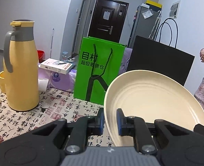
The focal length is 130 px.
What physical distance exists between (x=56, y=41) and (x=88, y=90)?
2536 millimetres

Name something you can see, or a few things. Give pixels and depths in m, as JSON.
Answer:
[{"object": "green bag", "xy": [98, 69], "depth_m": 0.546}, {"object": "large cream ribbed plate", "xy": [155, 100], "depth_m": 0.219}, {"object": "yellow thermos", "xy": [21, 71], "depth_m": 0.370}]

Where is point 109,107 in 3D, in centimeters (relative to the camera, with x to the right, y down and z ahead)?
(0.9, 3.3, 17.4)

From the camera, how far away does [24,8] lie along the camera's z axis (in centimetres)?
241.9

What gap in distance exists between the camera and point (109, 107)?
178mm

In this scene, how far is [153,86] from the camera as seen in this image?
236mm

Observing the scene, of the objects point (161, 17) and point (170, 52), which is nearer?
point (170, 52)

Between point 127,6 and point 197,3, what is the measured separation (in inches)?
142.67

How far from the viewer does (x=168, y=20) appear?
2122 millimetres

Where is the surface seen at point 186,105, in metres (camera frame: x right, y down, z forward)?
(0.166, 0.046, 0.214)

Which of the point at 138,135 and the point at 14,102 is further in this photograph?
the point at 14,102

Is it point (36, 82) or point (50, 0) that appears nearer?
point (36, 82)

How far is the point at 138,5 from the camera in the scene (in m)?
4.122

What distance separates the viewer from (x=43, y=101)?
52.0cm

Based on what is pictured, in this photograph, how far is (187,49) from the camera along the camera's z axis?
138.6 centimetres

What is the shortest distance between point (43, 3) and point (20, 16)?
0.762 metres

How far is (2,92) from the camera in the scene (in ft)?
1.581

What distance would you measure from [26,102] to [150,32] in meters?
3.129
